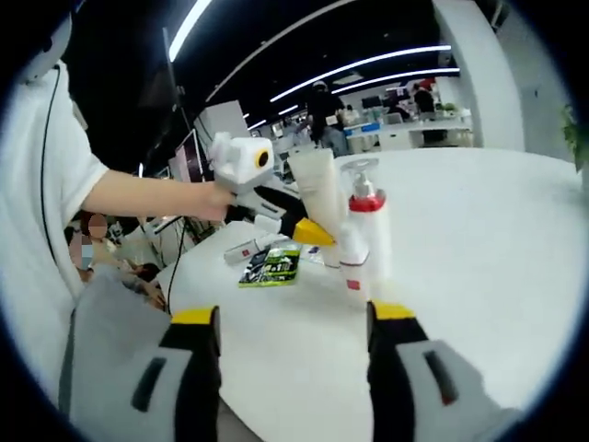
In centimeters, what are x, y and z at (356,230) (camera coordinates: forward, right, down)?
(17.7, 6.1, 1.0)

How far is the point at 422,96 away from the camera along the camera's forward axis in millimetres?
2575

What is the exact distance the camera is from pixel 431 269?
0.712 feet

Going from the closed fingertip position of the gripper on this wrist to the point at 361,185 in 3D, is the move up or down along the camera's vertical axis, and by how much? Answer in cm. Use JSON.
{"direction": "up", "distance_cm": 9.0}

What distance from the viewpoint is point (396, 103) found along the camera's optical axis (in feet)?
11.37

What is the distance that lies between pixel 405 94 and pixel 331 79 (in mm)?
2195

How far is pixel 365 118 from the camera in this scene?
4514 mm

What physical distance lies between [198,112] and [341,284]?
5510 mm

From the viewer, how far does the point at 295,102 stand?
177.70 inches

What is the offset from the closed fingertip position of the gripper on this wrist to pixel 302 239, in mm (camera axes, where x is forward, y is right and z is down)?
(101, 0, -31)

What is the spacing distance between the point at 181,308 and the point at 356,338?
0.33 meters

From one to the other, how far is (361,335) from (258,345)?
0.424 feet

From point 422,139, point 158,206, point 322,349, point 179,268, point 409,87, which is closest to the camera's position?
point 322,349

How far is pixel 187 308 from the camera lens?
31.4cm

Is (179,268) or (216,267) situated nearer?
(216,267)

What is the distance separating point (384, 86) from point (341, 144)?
3679 mm

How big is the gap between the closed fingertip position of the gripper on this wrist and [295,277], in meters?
0.19

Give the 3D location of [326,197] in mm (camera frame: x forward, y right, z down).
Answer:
(212, 37, -25)

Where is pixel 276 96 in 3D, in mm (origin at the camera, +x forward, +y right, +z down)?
(4479, -452, -3369)

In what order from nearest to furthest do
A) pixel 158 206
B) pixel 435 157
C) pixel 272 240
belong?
pixel 158 206
pixel 272 240
pixel 435 157

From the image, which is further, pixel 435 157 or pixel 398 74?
pixel 398 74

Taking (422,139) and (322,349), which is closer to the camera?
(322,349)

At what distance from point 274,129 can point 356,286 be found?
5.32m

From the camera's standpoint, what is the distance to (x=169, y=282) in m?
0.43

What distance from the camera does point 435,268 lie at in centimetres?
21.4

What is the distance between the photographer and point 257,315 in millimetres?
259

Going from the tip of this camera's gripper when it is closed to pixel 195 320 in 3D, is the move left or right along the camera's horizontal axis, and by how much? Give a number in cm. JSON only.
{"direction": "left", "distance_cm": 6.2}
